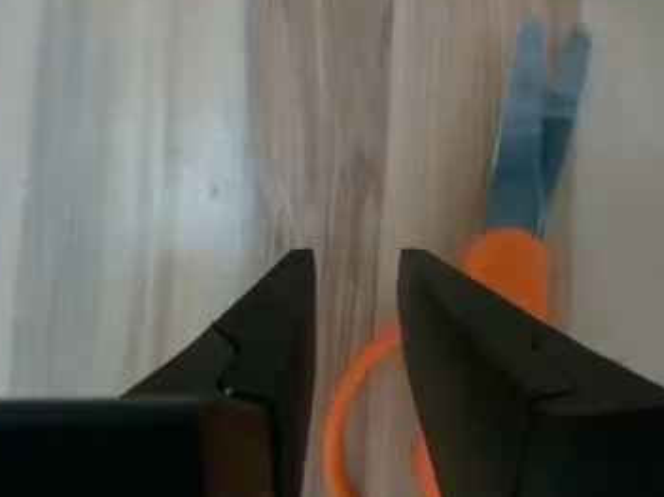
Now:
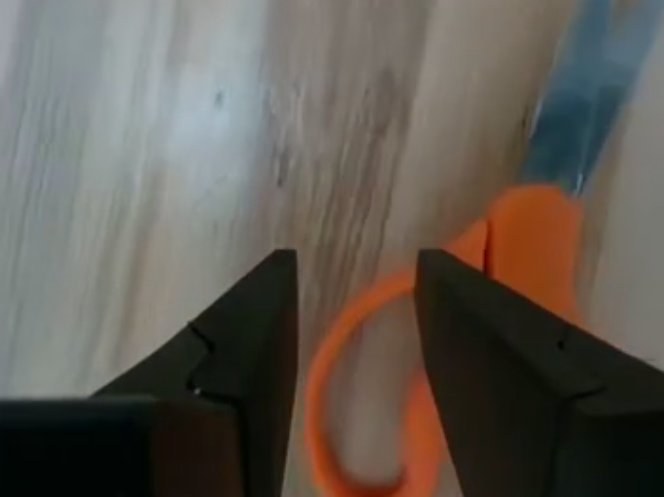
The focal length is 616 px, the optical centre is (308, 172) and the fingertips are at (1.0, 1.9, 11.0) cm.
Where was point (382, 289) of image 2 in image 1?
[380, 343]
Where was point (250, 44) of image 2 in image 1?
[236, 142]
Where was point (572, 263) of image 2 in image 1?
[543, 297]
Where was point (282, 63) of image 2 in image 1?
[266, 154]
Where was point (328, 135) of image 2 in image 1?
[314, 209]
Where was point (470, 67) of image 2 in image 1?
[429, 135]
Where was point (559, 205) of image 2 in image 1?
[526, 246]
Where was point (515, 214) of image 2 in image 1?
[488, 259]
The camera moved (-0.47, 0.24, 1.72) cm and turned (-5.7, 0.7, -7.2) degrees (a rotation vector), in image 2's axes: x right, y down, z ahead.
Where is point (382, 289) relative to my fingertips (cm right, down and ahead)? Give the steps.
Match in image 1: (380, 343)
Lens distortion: small
Without the rotation = (380, 343) rotated by (5.7, -0.7, 7.2) degrees = (353, 286)
Shift in x = 353 − 382 = -29 px
Pixels from centre = 353 − 308 = 45 px
Depth = (focal length × move right − pixels from centre × move ahead) / shift = (616 × (-0.47) − 45 × 1.72) / (-29) = (-289.52 − 77.4) / (-29) = -366.92 / (-29) = 12.7 cm
Right of the camera = (x − centre x) × depth / focal length = (382 − 308) × 12.7 / 616 = 1.5 cm
Down from the camera = (y − centre y) × depth / focal length = (289 − 172) × 12.7 / 616 = 2.4 cm
Offset = (right, down, depth) − fingertips = (1.5, 2.4, 12.7) − (1.0, 1.9, 11.0) = (0.5, 0.5, 1.7) cm
Between the fingers? maybe
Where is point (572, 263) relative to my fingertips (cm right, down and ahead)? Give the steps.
Match in image 1: (543, 297)
Lens distortion: small
Without the rotation = (543, 297) rotated by (5.7, -0.7, 7.2) degrees = (517, 261)
Shift in x = 517 − 572 = -55 px
Pixels from centre = 517 − 308 = 209 px
Depth = (focal length × move right − pixels from centre × move ahead) / shift = (616 × (-0.47) − 209 × 1.72) / (-55) = (-289.52 − 359.48) / (-55) = -649 / (-55) = 11.8 cm
Right of the camera = (x − centre x) × depth / focal length = (572 − 308) × 11.8 / 616 = 5.1 cm
Down from the camera = (y − centre y) × depth / focal length = (263 − 172) × 11.8 / 616 = 1.7 cm
Offset = (right, down, depth) − fingertips = (5.1, 1.7, 11.8) − (1.0, 1.9, 11.0) = (4.1, -0.2, 0.8) cm
Between the fingers? maybe
